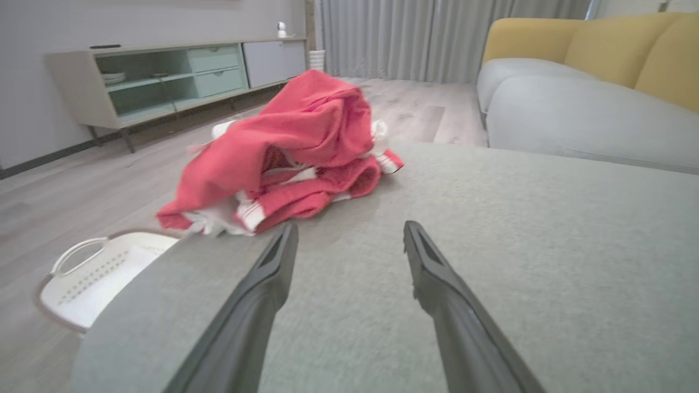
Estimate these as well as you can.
<question>Test: the garment width greater than 20 centimeters?
A. Yes
B. No</question>
<answer>B. No</answer>
<question>What length does the garment have?
A. 21.9 centimeters
B. 55.0 centimeters
C. 34.7 centimeters
D. 13.9 centimeters</question>
<answer>A. 21.9 centimeters</answer>
<question>From where this photo was taken, how far away is the white laundry basket?
A. 25.5 centimeters
B. 120.4 centimeters
C. 55.4 centimeters
D. 11.8 centimeters</question>
<answer>C. 55.4 centimeters</answer>
<question>How long would a straight line from the garment to the white laundry basket be?
A. 95.2 centimeters
B. 145.0 centimeters
C. 62.5 centimeters
D. 41.0 centimeters</question>
<answer>C. 62.5 centimeters</answer>
